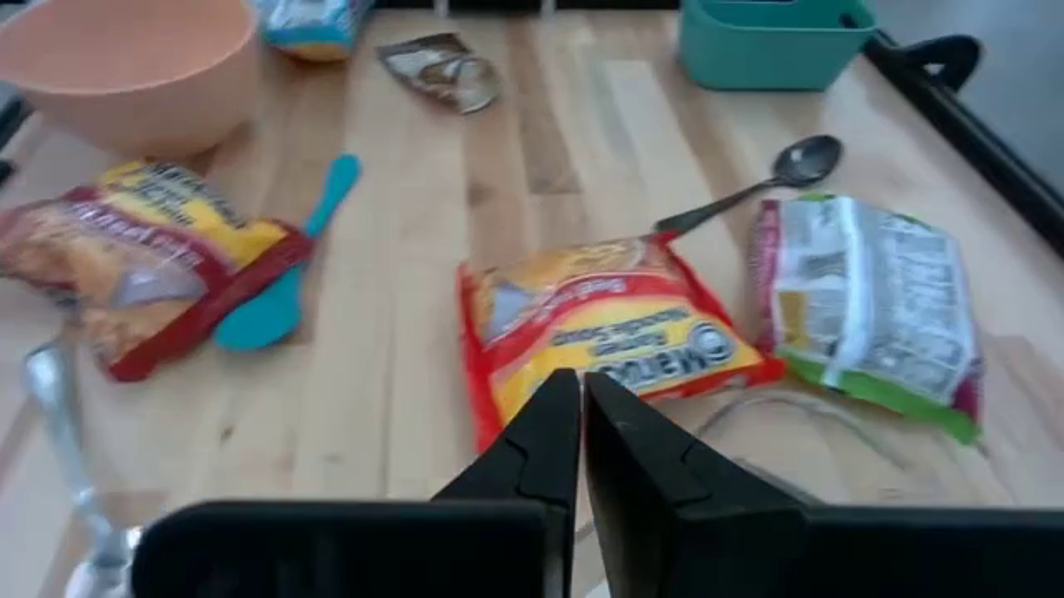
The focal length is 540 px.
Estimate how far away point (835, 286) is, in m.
0.281
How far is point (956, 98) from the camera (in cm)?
45.5
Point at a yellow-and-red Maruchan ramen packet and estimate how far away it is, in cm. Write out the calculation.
Location: (604, 306)
Endpoints: (464, 359), (715, 300)
Size in pixels = sqrt((715 - 464)**2 + (359 - 300)**2) = 258 px
True size ~ 13.4 cm
Distance from the camera = focal length * true size / size in pixels = 540 * 13.4 / 258 = 28.0 cm
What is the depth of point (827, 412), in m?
0.283
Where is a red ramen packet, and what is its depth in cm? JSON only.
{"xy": [138, 248], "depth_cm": 26.3}
